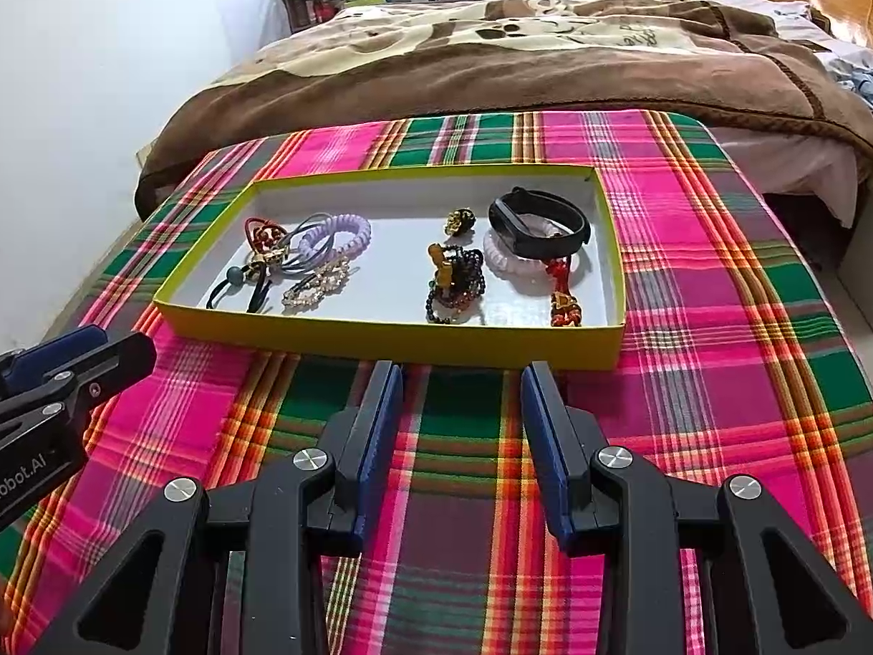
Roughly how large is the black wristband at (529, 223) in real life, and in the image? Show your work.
Physical size ≈ 6.3 cm
Endpoints: (489, 217), (590, 234)
Size in the image = √((590 − 489)² + (234 − 217)²) = 102 px
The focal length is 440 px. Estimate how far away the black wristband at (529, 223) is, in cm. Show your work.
Distance from the camera = focal length × physical size ÷ size in the image = 440 × 6.3 ÷ 102 = 27.2 cm
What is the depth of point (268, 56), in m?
0.995
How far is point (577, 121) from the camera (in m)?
0.432
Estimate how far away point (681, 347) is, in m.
0.208
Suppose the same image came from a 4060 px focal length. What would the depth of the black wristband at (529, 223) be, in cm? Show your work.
Distance from the camera = focal length × physical size ÷ size in the image = 4060 × 6.3 ÷ 102 = 250.8 cm
